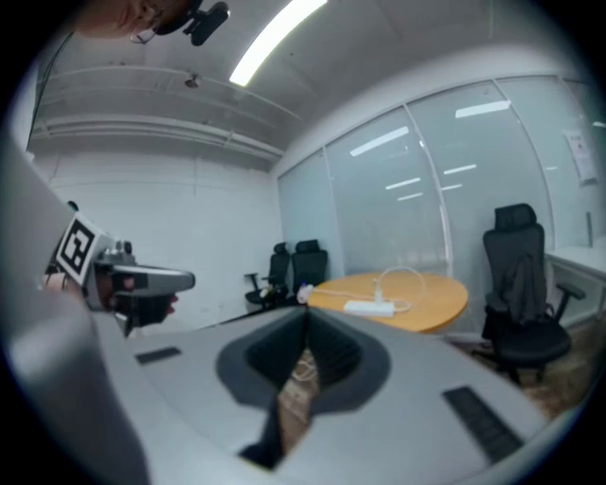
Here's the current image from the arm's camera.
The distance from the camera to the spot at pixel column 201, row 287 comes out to 1.65 meters.
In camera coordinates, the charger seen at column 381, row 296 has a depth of 0.57 meters.
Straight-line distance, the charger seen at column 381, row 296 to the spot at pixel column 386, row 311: 0.08 meters.
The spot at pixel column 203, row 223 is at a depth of 1.78 meters.
